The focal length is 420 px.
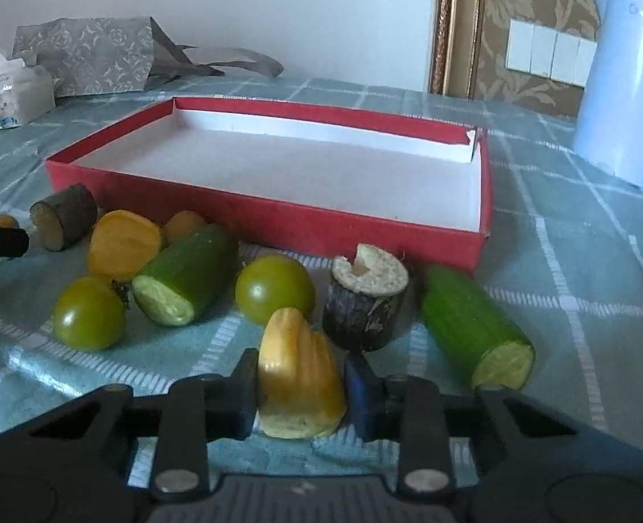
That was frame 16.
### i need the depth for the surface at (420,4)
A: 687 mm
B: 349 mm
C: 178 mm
A

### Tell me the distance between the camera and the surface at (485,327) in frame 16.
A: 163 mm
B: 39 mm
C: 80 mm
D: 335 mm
A

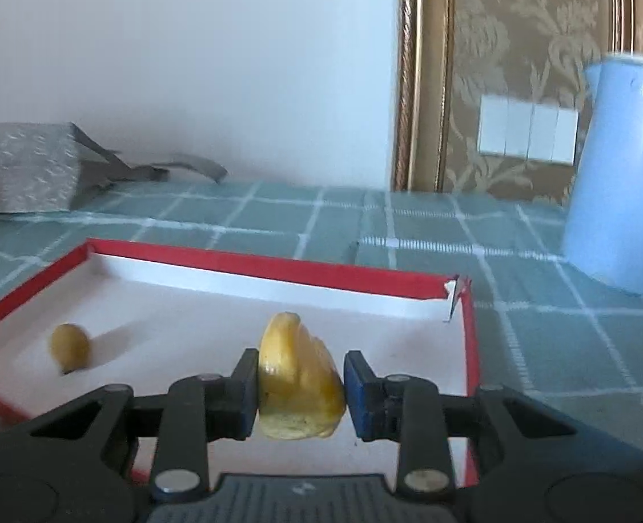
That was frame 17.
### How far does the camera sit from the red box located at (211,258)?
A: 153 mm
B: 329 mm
B

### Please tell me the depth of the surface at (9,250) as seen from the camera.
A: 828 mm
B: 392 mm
B

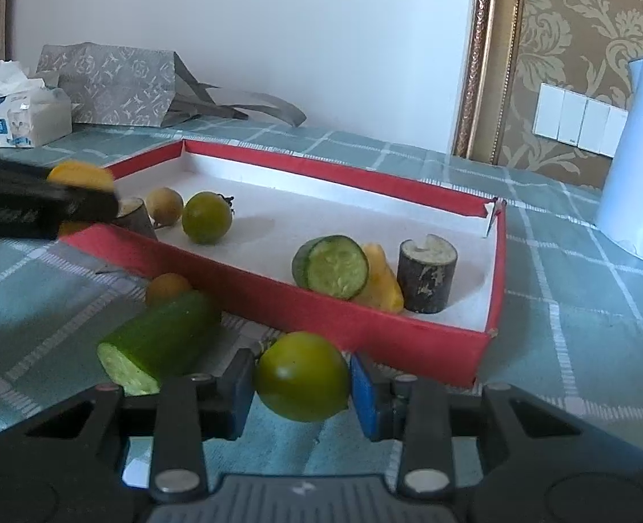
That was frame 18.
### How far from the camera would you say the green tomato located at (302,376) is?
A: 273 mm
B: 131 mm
B

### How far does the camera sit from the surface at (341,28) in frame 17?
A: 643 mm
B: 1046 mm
A

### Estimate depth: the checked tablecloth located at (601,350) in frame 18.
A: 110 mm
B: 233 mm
B

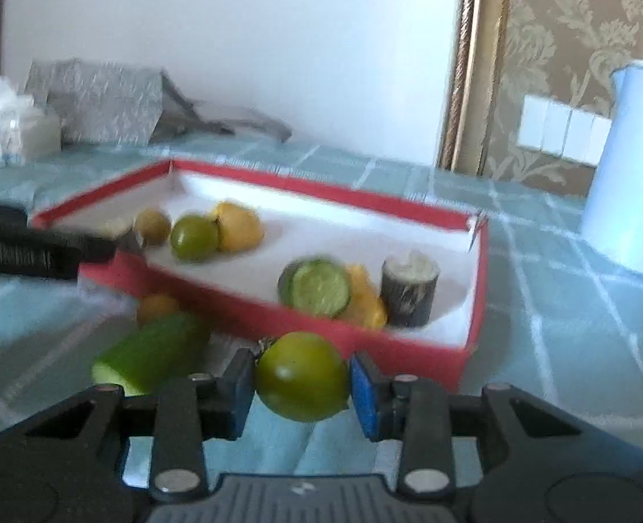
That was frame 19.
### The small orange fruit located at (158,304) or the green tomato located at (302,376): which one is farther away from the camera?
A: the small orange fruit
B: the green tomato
A

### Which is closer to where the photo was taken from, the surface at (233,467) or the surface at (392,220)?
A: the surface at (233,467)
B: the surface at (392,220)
A

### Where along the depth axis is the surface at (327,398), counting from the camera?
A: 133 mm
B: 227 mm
A

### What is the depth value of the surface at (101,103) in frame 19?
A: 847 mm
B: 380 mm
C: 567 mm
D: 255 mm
C

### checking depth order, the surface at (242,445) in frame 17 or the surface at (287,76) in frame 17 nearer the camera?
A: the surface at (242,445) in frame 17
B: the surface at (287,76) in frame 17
A

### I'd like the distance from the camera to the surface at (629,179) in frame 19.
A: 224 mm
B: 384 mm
B

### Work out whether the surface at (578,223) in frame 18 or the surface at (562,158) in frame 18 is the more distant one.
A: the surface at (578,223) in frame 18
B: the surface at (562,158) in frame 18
B

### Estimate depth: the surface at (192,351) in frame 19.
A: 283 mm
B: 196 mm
B

